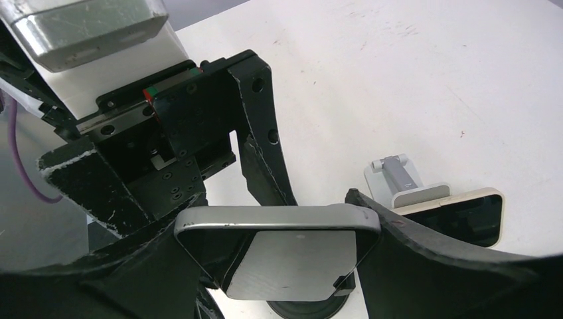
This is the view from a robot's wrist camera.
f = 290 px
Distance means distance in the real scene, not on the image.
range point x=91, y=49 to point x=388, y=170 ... 13.4 inches
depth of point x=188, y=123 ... 5.8 inches
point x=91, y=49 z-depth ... 3.8 inches
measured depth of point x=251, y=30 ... 22.7 inches
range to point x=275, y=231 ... 3.8 inches
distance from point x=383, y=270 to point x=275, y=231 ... 1.6 inches
